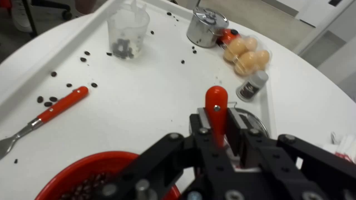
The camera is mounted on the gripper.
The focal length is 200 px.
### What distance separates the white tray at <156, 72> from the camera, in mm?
~428 millimetres.

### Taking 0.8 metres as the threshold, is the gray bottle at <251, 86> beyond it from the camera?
No.

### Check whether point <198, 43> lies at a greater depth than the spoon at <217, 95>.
Yes.

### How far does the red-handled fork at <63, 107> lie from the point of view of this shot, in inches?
~12.2 inches.

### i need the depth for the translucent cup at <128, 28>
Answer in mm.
~367 millimetres.

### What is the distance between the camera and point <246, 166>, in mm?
~124 millimetres.

